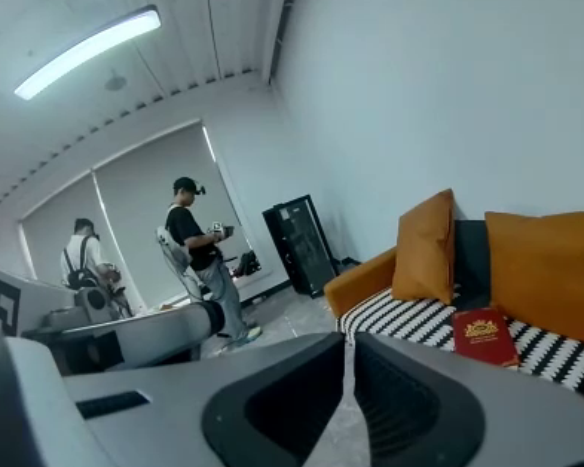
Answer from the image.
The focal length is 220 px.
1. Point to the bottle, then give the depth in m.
I don't see any bottle in this image.
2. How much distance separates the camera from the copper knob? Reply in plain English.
There isn't a copper knob in this view.
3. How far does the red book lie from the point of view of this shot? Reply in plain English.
The distance from the camera to the red book is 0.48 m.
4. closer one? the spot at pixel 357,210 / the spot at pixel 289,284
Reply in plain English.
From the camera's viewpoint, the closer of the spot at pixel 357,210 and the spot at pixel 289,284 is the spot at pixel 357,210.
